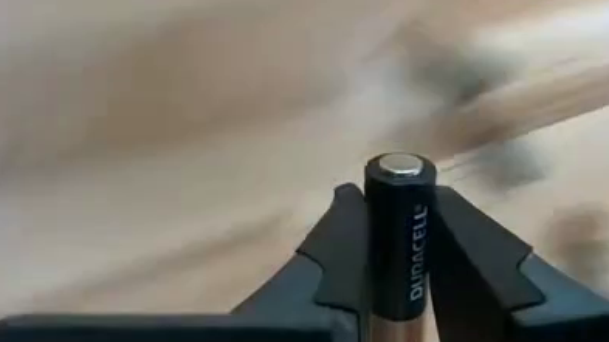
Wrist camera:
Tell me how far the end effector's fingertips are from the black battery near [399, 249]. About 1.6 centimeters
